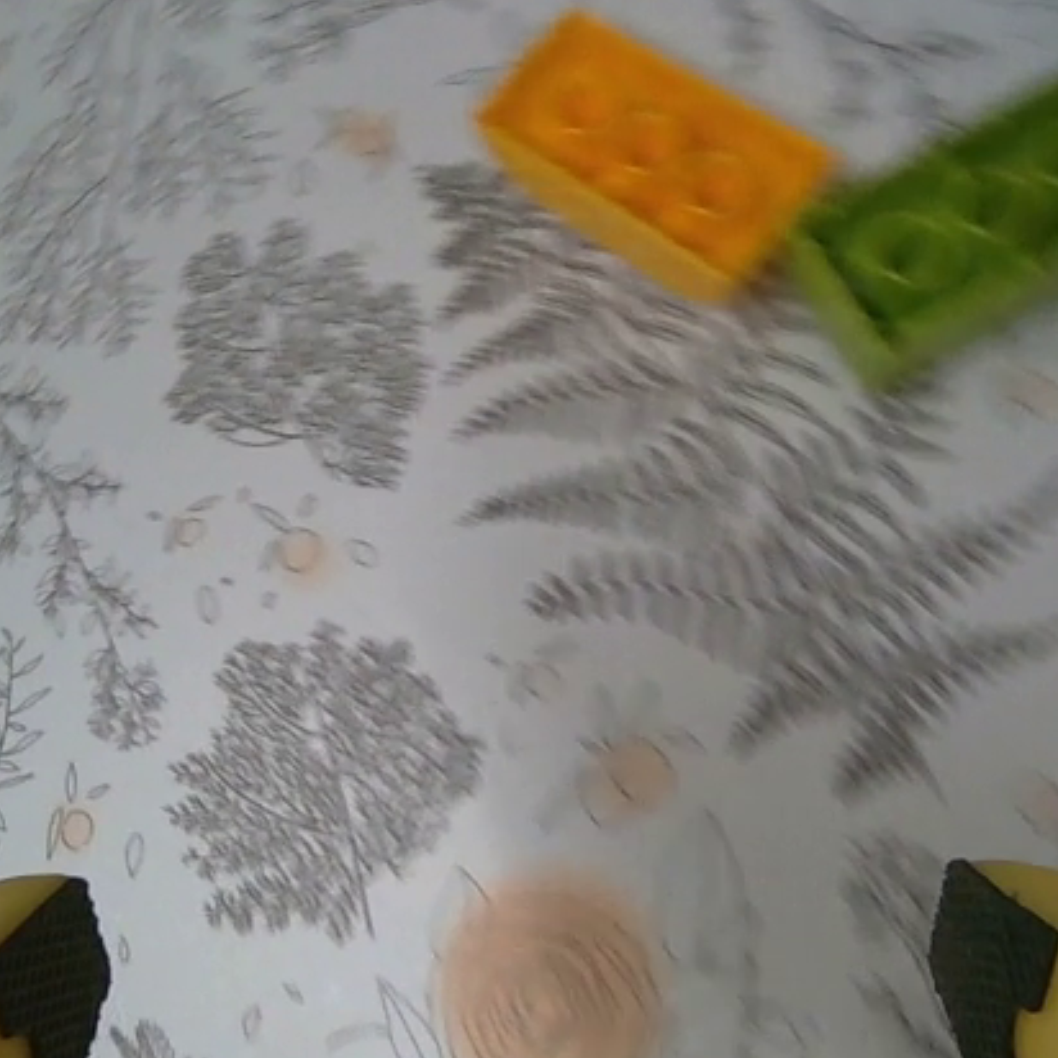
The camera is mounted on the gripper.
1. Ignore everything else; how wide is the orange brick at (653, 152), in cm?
Around 3.5 centimetres, I'd say.
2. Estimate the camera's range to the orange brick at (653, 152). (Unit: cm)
I'd estimate 18.8 centimetres.
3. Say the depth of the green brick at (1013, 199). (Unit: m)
Estimated at 0.172 metres.
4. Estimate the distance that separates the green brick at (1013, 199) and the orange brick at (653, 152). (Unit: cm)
roughly 6.4 centimetres
